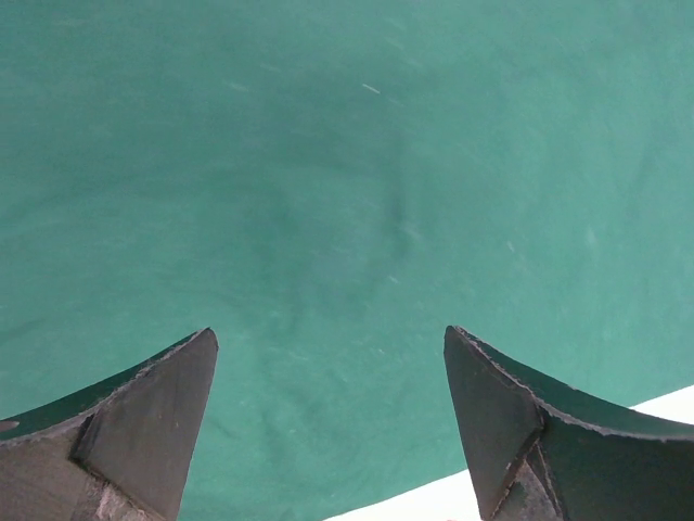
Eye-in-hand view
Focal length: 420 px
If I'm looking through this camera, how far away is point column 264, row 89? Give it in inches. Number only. 7.4
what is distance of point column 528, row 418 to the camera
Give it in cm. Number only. 8.1
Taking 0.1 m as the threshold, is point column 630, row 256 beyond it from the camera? Yes
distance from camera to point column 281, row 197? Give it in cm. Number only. 21.2
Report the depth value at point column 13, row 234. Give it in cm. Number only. 19.7
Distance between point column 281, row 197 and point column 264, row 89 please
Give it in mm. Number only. 51
